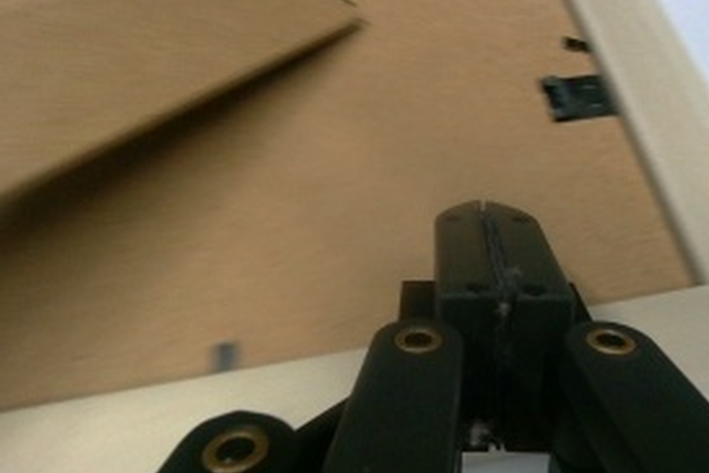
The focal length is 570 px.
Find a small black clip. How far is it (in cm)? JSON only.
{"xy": [577, 97], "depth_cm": 16.4}
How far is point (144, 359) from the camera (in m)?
0.11
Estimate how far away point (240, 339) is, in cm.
11.1
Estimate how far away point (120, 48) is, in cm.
14.9
